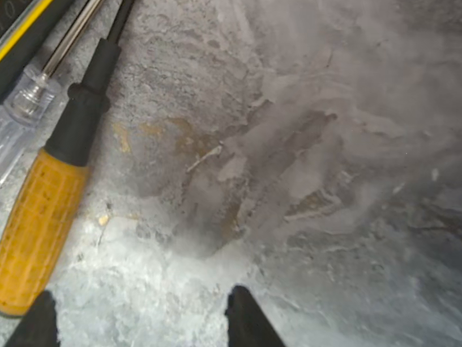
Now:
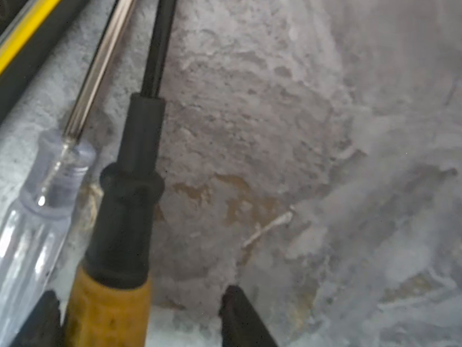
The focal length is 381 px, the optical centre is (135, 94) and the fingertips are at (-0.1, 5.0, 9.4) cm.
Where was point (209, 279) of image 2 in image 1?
[162, 196]
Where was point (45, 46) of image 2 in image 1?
[50, 23]
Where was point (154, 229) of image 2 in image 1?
[107, 141]
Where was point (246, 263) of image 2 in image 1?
[189, 184]
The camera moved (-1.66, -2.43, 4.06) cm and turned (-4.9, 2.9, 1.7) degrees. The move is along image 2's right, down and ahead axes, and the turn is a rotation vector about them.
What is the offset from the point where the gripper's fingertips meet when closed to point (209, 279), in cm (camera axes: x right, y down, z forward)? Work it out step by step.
Match in image 1: (162, 196)
Lens distortion: small
Corrected for the turn = (162, 196) rotated by (4.9, -2.9, -1.7) degrees = (145, 161)
Disparity in y = 161 - 279 = -118 px
Pixels from centre = 161 - 94 = 67 px
Depth = (focal length · move down - pixels from centre · move ahead) / disparity = (381 · (-2.43) - 67 · 4.06) / (-118) = (-925.83 - 272.02) / (-118) = -1197.85 / (-118) = 10.2 cm
Right of the camera ≈ 2.0 cm
Down from the camera ≈ 4.6 cm
From the fingertips = (right, down, depth) - fingertips = (2.0, 4.6, 10.2) - (-0.1, 5.0, 9.4) = (2.1, -0.4, 0.8) cm
If I closed now, would that point be between the fingertips? maybe
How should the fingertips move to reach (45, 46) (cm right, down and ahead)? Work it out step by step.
Match in image 1: (50, 23)
Lens distortion: small
Corrected for the turn = (50, 23) rotated by (4.9, -2.9, -1.7) degrees = (25, -10)
Disparity in y = -10 - 46 = -56 px
Pixels from centre = -10 - 94 = -104 px
Depth = (focal length · move down - pixels from centre · move ahead) / disparity = (381 · (-2.43) - (-104) · 4.06) / (-56) = (-925.83 - (-422.24)) / (-56) = -503.59 / (-56) = 9.0 cm
Right of the camera = (x - centre x) · depth / focal length = (45 - 135) · 9.0 / 381 = -2.1 cm
Down from the camera = (y - centre y) · depth / focal length = (46 - 94) · 9.0 / 381 = -1.1 cm
From the fingertips = (right, down, depth) - fingertips = (-2.1, -1.1, 9.0) - (-0.1, 5.0, 9.4) = (-2.0, -6.1, -0.4) cm
If I closed now, would that point be between the fingertips? no
